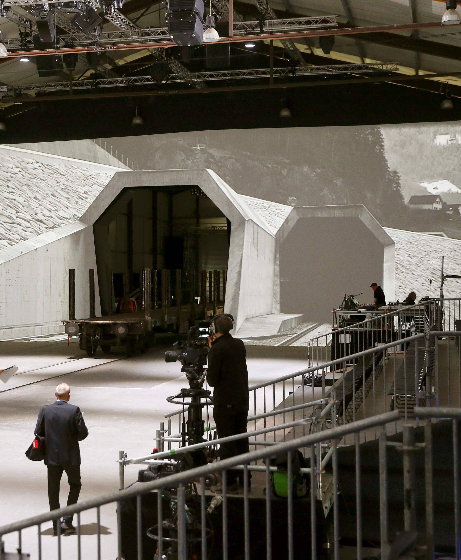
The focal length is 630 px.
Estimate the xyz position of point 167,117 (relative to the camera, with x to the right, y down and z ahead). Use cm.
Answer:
(-243, -629, 2431)

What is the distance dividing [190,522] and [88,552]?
1.43 m

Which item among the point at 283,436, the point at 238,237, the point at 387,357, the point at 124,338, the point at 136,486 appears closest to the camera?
the point at 136,486

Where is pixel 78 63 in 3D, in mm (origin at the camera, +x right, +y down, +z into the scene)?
(-5555, -7925, 23078)

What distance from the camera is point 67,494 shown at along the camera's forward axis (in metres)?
6.63

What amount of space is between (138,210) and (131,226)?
1264 mm

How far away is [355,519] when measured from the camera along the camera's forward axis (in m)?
6.73

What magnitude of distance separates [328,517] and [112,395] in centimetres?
732

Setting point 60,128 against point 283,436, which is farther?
point 60,128

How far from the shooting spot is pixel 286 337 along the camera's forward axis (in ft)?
74.3

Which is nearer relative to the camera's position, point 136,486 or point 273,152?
point 136,486

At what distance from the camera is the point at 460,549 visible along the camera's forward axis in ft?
9.97

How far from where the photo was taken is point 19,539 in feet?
11.4

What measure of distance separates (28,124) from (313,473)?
24888 millimetres

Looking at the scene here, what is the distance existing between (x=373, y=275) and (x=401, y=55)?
7.40 m

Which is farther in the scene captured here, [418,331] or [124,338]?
[124,338]

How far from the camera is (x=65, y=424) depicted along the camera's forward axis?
19.4 ft

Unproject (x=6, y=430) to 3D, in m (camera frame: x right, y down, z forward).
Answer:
(-3.41, 2.29, 9.60)

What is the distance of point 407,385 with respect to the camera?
837 cm

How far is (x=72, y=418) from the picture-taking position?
592 cm

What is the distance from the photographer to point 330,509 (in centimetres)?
607

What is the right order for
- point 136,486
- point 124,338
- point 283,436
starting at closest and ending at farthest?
point 136,486 < point 283,436 < point 124,338

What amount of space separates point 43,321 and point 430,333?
66.4ft
